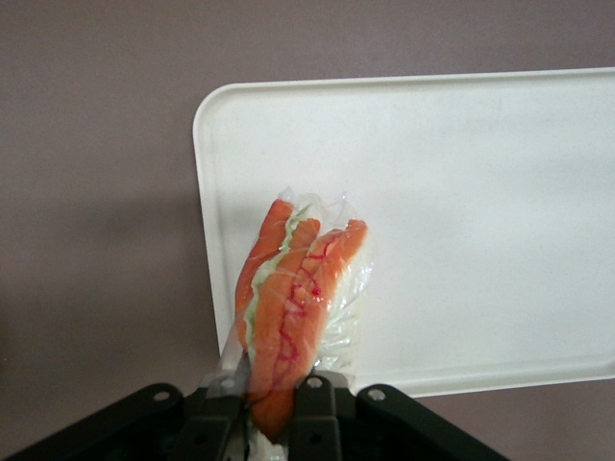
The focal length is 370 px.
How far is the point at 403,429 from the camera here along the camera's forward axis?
9.5 centimetres

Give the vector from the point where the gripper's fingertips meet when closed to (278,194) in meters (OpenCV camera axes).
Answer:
(-0.013, -0.084, 0.126)

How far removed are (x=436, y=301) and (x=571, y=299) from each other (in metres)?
0.124

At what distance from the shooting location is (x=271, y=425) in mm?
107

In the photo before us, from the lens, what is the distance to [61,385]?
318mm

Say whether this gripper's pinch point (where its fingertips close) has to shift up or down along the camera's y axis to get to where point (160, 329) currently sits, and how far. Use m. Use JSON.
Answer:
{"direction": "down", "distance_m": 0.027}

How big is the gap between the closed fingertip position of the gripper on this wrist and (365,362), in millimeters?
186

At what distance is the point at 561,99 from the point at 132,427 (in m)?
0.348

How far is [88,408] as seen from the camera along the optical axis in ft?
1.065

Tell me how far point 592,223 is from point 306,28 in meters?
0.284

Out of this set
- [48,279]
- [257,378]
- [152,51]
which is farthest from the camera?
[48,279]

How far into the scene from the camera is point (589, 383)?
351mm

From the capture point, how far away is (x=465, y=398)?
34.8cm

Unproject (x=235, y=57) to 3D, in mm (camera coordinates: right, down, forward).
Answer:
(-54, -130, 270)

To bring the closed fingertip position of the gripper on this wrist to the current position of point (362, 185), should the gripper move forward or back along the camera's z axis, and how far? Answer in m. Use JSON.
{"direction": "forward", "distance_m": 0.131}

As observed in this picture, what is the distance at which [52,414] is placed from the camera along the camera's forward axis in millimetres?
324

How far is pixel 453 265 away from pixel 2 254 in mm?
363

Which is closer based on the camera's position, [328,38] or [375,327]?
[328,38]

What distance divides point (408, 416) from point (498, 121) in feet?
0.868

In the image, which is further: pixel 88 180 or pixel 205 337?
pixel 205 337

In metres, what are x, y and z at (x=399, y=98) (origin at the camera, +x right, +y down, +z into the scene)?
(0.067, -0.104, 0.281)

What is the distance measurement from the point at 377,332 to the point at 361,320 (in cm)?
1.8

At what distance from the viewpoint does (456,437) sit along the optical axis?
9.2cm

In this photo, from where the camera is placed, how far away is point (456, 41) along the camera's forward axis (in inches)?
10.90

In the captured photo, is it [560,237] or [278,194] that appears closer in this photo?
[278,194]

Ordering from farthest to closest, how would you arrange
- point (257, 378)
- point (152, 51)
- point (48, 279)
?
point (48, 279) → point (152, 51) → point (257, 378)

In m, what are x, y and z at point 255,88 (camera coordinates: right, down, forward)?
(-0.040, -0.107, 0.271)
